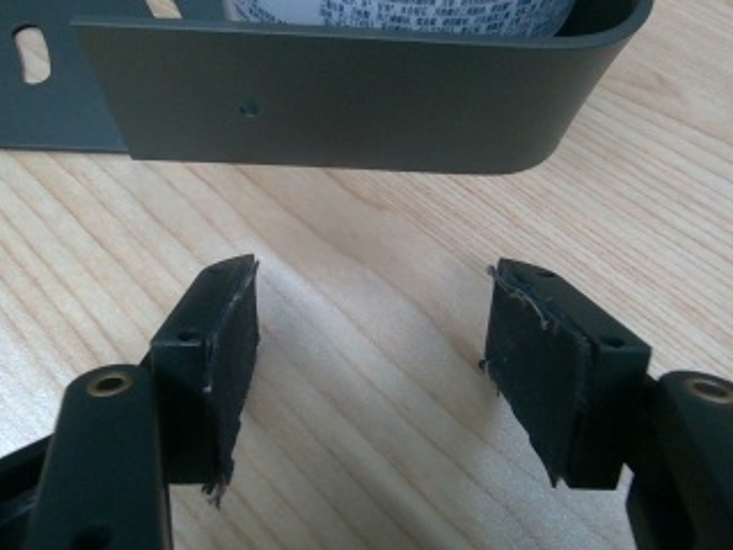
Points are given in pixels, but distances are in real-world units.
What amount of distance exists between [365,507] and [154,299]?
0.064 m

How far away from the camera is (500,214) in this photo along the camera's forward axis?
13.2 centimetres

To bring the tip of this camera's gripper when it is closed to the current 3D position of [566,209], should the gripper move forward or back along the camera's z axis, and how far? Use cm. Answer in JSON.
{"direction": "forward", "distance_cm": 2.2}

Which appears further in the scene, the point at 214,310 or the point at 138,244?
the point at 138,244

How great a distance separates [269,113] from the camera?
113 millimetres

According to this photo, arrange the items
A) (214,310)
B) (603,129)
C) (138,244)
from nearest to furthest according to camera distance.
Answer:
(214,310) < (138,244) < (603,129)

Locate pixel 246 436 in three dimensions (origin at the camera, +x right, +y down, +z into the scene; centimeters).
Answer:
(-2.5, 3.3, 10.0)

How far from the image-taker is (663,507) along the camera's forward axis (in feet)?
0.210

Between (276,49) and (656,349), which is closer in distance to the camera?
(276,49)

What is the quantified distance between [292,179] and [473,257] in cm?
5.0

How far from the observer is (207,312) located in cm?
7.0

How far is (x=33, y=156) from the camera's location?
0.402 ft

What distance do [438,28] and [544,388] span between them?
71 millimetres

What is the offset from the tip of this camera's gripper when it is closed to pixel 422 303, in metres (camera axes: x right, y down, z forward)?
(0.014, 0.000, 0.006)

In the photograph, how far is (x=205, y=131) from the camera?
0.387ft

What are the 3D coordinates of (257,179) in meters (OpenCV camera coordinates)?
(-0.028, -0.025, 0.128)

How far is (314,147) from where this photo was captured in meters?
0.125

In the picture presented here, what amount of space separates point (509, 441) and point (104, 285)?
96mm

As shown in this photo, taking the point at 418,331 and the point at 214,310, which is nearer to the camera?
the point at 214,310

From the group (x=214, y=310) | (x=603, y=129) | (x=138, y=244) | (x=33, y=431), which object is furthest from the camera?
(x=603, y=129)

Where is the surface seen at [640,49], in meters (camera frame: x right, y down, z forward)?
(0.088, -0.073, 0.167)

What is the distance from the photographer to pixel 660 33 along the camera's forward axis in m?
0.171

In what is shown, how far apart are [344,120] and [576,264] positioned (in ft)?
0.220

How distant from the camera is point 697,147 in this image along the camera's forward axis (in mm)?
150

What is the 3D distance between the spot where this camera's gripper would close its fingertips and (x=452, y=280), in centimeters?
2.4

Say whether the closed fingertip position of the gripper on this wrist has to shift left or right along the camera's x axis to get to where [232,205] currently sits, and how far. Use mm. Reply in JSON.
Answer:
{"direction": "left", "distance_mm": 33}

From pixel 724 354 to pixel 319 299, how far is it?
95 millimetres
